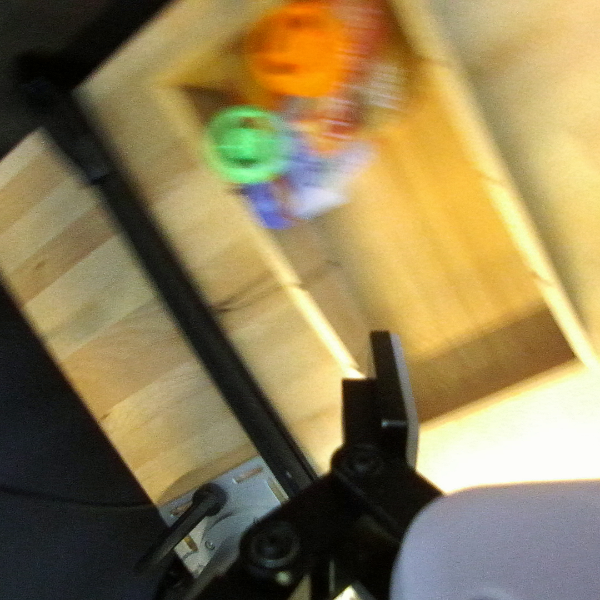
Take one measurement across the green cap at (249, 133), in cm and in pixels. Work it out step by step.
Real size ≈ 3.1 cm
Opposite edges: (249, 105), (249, 184)
Size in pixels = 184 - 105 = 79 px
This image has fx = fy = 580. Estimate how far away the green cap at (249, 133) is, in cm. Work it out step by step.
Depth = focal length * real size / size in pixels = 580 * 3.1 / 79 = 22.8 cm
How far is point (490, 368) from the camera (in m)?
0.383
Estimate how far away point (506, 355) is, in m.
0.378
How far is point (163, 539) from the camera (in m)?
0.479
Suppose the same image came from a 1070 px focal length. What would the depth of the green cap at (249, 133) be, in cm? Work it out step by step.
Depth = focal length * real size / size in pixels = 1070 * 3.1 / 79 = 42.0 cm
